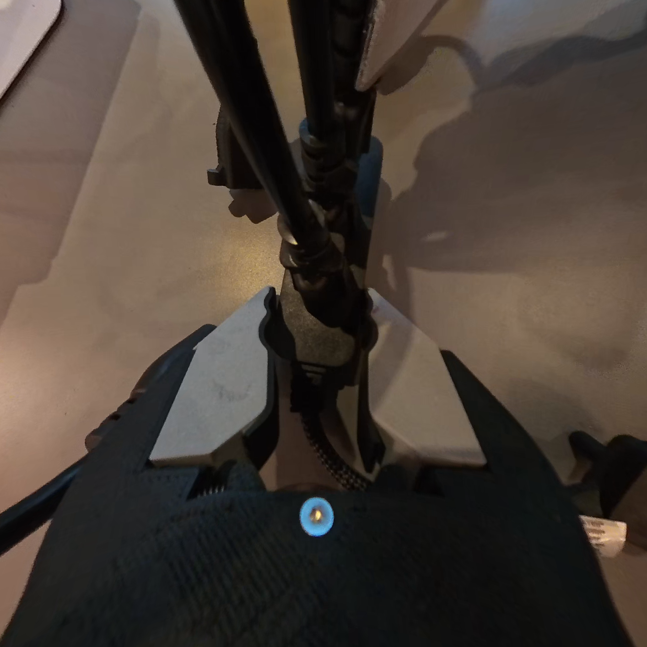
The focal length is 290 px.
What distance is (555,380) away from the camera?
142 millimetres

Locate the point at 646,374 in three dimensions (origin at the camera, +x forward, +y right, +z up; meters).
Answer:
(0.139, 0.154, -0.024)

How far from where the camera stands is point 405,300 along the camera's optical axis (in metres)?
0.154

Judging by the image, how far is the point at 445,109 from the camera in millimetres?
170

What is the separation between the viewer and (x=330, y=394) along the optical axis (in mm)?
148

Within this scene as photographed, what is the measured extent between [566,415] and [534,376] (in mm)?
22

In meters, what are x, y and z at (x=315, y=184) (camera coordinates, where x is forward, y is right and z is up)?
(0.098, -0.003, 0.048)

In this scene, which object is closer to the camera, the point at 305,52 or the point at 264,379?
the point at 305,52

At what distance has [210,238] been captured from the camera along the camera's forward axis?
0.168 m

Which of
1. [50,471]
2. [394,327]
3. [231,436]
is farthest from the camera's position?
[50,471]

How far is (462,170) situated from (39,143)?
27.4 cm

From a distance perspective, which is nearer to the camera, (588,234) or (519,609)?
(519,609)

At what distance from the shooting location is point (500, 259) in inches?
6.04

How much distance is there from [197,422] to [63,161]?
0.222m

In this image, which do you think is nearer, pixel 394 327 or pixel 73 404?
pixel 394 327

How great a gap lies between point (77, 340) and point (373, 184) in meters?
0.186

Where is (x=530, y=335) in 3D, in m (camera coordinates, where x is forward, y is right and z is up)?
(0.146, 0.104, -0.006)

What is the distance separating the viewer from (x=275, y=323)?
0.125 metres

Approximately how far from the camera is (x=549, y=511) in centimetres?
5.6

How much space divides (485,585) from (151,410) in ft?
0.249

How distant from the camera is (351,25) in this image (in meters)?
0.076

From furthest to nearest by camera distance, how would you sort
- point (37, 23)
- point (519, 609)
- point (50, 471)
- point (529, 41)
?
point (37, 23)
point (529, 41)
point (50, 471)
point (519, 609)

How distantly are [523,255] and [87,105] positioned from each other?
0.292 meters
